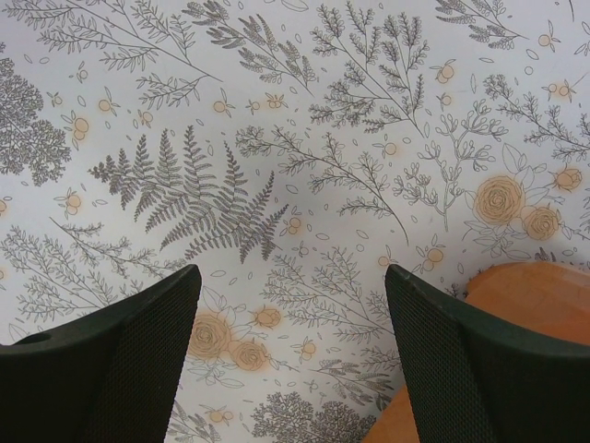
Input: How far back from the lens is the point at (454, 157)?
1: 0.12 m
2: 0.28 m
3: 0.43 m
4: 0.18 m
Output: 2
Input: Looking at this photo, what's the depth of the point at (265, 34)?
1: 0.27 m
2: 0.13 m
3: 0.19 m
Output: 1
Input: Depth to the point at (205, 220), please.
1: 0.29 m
2: 0.57 m
Output: 1
Input: Need depth of the point at (568, 54) from the camera.
1: 0.27 m
2: 1.14 m
3: 0.13 m
4: 0.55 m
Output: 1
Input: Estimate the camera's range to the point at (186, 79).
1: 0.27 m
2: 0.17 m
Output: 1
Input: From the camera, how far is the point at (182, 348)?
1: 0.25 m
2: 0.50 m
3: 0.12 m
Output: 3
Input: Can you tell how far the point at (64, 130) is from the camera?
1: 0.04 m
2: 0.07 m
3: 0.14 m
4: 0.28 m
Output: 4
